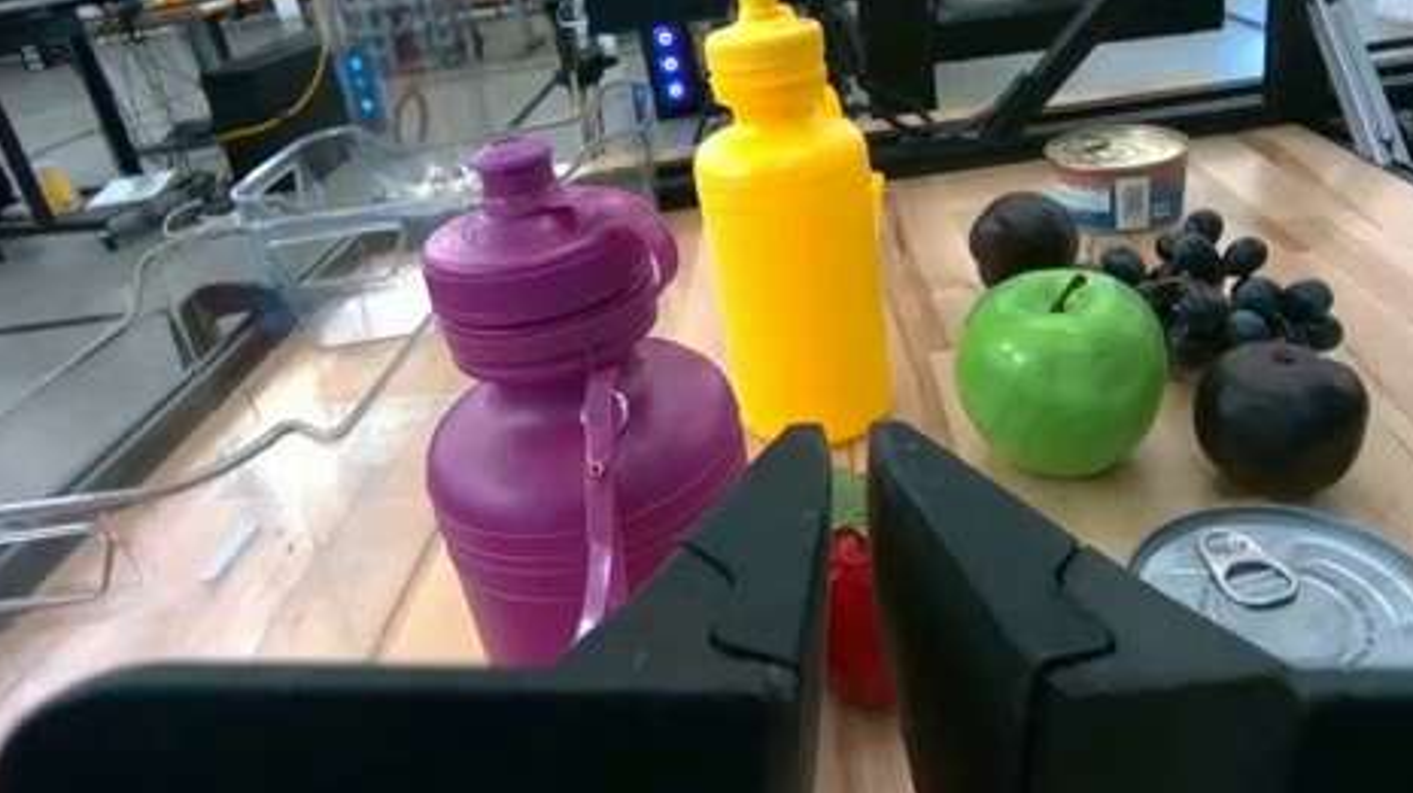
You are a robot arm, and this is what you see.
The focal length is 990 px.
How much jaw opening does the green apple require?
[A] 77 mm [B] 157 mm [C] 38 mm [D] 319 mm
A
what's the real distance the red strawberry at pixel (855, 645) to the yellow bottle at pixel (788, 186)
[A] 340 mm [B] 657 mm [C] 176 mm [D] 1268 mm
C
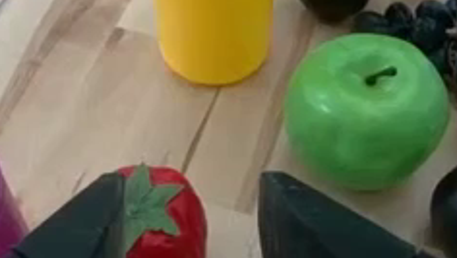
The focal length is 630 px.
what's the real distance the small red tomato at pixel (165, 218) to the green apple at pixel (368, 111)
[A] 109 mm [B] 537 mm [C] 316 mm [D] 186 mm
A
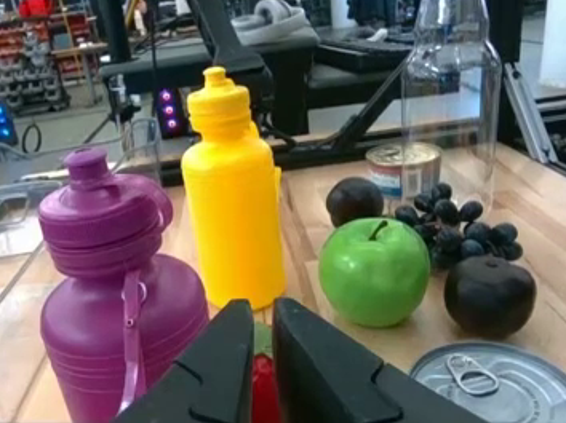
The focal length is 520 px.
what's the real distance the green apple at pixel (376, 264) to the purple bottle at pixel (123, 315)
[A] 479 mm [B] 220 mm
B
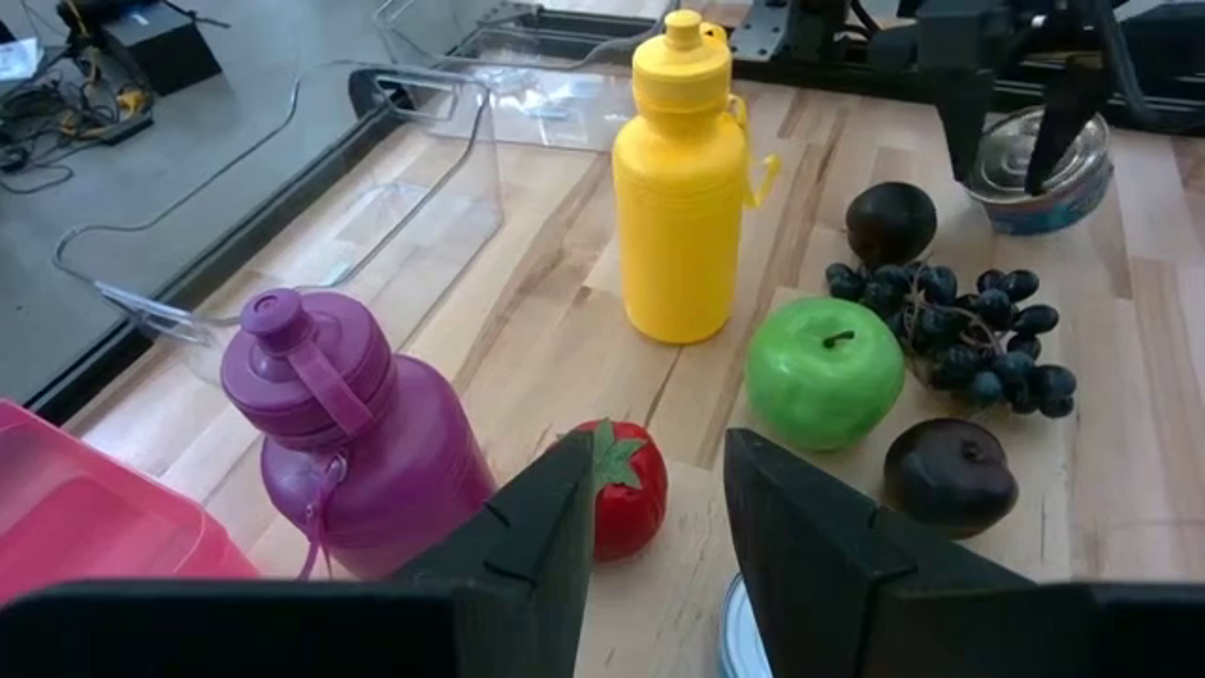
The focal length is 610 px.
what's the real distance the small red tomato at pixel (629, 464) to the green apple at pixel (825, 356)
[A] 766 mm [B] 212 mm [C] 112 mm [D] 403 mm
C
